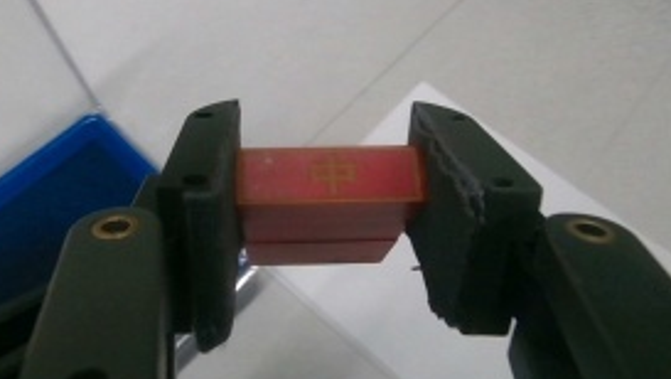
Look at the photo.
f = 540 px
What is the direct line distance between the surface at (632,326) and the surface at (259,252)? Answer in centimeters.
7cm
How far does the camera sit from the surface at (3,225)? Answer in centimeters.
17cm
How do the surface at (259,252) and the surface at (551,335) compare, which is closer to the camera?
The surface at (551,335)
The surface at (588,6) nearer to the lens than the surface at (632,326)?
No
